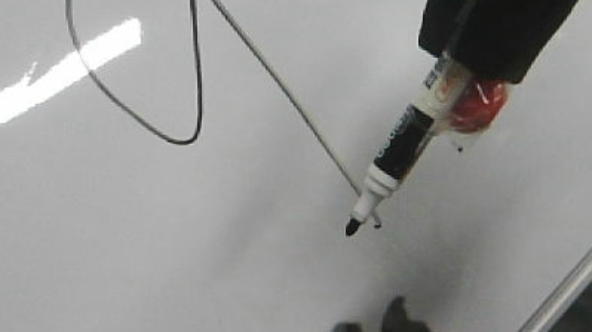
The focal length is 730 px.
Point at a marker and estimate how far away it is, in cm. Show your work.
Pixel: (450, 77)
Edge pixels: (387, 139), (417, 159)
Apparent size = sqrt((417 - 387)^2 + (159 - 139)^2) = 36 px
Real size ≈ 1.3 cm
Depth = focal length * real size / apparent size = 730 * 1.3 / 36 = 26.4 cm
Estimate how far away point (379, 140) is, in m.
0.423
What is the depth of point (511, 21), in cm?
25.4
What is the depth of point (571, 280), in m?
0.513
